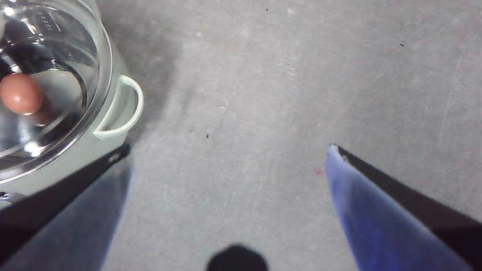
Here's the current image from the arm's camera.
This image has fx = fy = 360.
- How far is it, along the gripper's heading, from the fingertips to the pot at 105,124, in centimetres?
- About 22.3 cm.
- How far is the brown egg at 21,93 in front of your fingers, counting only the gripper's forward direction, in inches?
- About 10.5 in.
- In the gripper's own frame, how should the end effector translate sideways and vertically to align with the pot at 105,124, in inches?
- Left: 5.2 in, down: 4.2 in.
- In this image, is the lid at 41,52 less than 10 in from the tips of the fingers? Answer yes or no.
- No.
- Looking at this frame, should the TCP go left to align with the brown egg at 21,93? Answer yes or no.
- Yes.
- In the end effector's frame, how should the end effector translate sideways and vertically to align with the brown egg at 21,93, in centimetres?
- Left: 23.9 cm, down: 8.8 cm.
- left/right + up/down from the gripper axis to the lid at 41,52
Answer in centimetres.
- Left: 25.4 cm, down: 6.5 cm.
